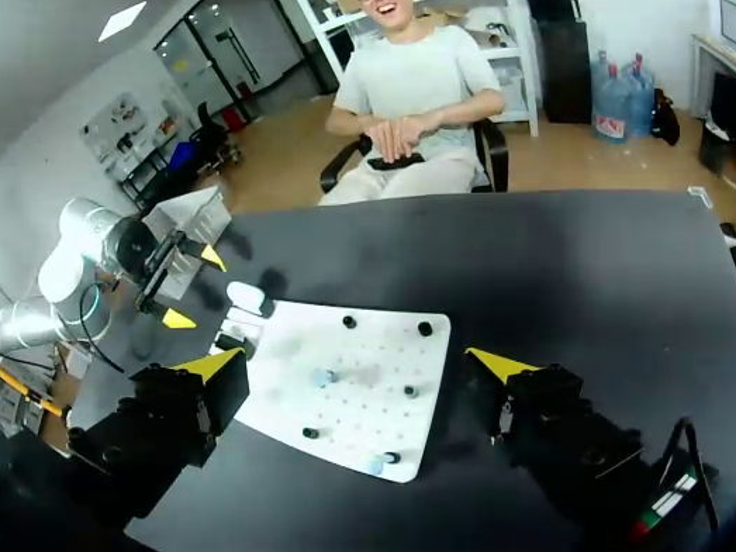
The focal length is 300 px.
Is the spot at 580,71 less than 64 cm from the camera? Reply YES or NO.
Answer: NO
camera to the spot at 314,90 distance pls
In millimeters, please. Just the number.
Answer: 3546
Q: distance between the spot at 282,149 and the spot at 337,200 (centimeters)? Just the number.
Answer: 245.3
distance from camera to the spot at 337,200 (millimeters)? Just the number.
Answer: 677
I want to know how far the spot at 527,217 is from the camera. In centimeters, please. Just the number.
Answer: 31.2
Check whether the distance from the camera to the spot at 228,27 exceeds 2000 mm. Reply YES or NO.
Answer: YES
